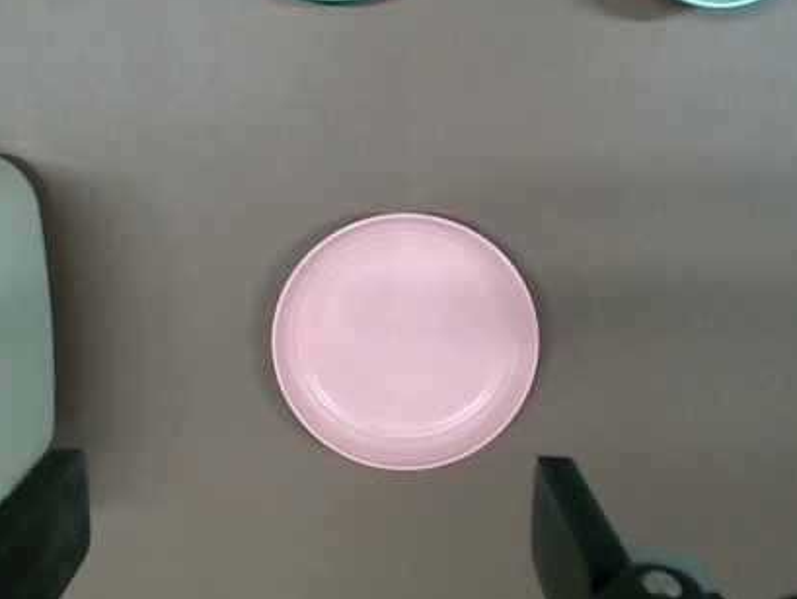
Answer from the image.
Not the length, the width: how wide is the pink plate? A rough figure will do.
201mm
